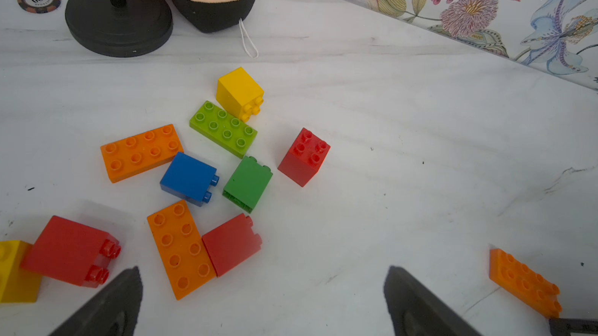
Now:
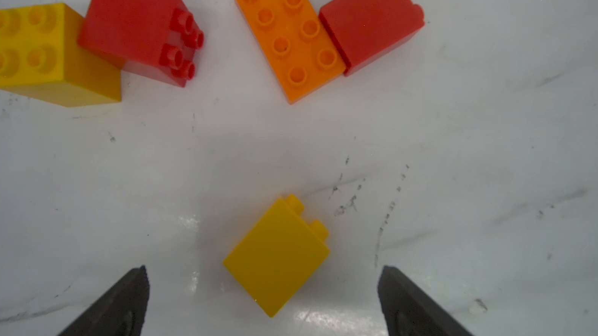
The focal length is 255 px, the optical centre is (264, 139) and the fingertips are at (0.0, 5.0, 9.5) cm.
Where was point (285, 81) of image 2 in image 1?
[175, 286]
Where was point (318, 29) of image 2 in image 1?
[199, 249]
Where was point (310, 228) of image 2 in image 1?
out of view
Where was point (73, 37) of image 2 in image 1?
[18, 263]
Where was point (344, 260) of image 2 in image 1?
out of view
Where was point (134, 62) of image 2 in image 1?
[64, 282]
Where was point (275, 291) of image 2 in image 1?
out of view
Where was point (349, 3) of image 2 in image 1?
[219, 234]
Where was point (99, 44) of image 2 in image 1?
[37, 266]
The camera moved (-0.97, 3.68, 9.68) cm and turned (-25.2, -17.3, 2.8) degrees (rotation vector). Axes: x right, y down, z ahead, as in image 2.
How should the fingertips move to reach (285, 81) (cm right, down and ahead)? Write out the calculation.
In image 1: (175, 286)
Lens distortion: small, but non-square pixels can throw off triangulation
Depth by eye ≈ 12.4 cm
Right of the camera ≈ 1.0 cm
Down from the camera ≈ -2.6 cm
Offset = (right, down, depth) - fingertips = (1.0, -2.6, 12.4) - (0.0, 5.0, 9.5) = (1.0, -7.6, 2.9) cm
Between the fingers? no
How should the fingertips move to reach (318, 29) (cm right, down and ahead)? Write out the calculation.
In image 1: (199, 249)
Lens distortion: small, but non-square pixels can throw off triangulation
Depth by eye ≈ 12.1 cm
Right of the camera ≈ 2.6 cm
Down from the camera ≈ -4.9 cm
Offset = (right, down, depth) - fingertips = (2.6, -4.9, 12.1) - (0.0, 5.0, 9.5) = (2.6, -9.9, 2.6) cm
Between the fingers? no
